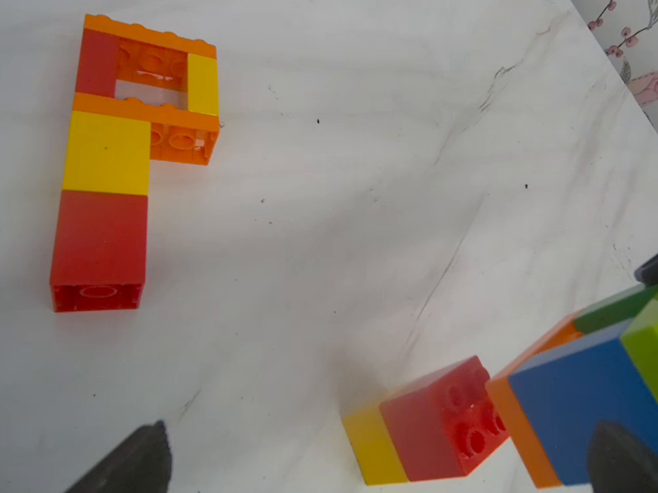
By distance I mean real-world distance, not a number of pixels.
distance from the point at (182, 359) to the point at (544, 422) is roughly 6.2 inches
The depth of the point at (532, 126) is 16.8 inches.
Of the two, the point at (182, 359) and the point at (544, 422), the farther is the point at (182, 359).
